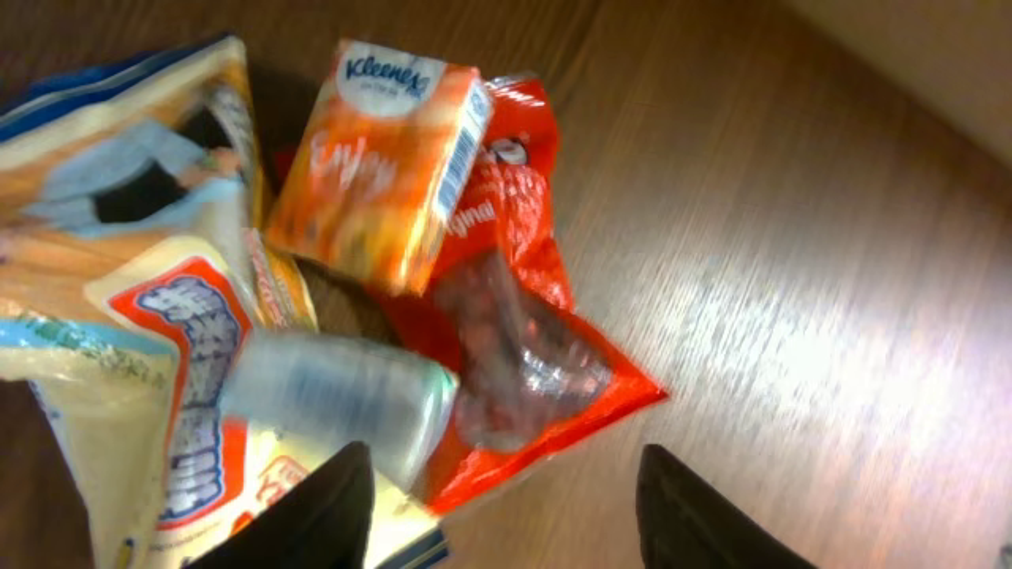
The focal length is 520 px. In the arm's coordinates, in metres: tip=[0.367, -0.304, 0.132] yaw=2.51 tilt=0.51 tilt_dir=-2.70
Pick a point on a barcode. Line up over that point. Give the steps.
Barcode: pixel (454, 179)
Where the gripper would land: (443, 392)
Gap right in the picture ≈ 0.004 m
Gap up in the picture ≈ 0.071 m
Picture right, in the arm's axes = (cos(yaw), sin(yaw)) = (cos(2.51), sin(2.51)) = (-0.807, 0.590)
Picture up, in the arm's axes = (-sin(yaw), cos(yaw)) = (-0.590, -0.807)
Move = gap right × picture right + gap up × picture up = 0.004 × (-0.807, 0.590) + 0.071 × (-0.590, -0.807) = (-0.045, -0.055) m
New position = tip + move = (0.367, -0.304) + (-0.045, -0.055) = (0.322, -0.359) m
Length of the move = √((-0.045)² + (-0.055)²) = 0.071 m
Lined up before moving (within 0.02 m)? 0.071 ≥ 0.02, so no
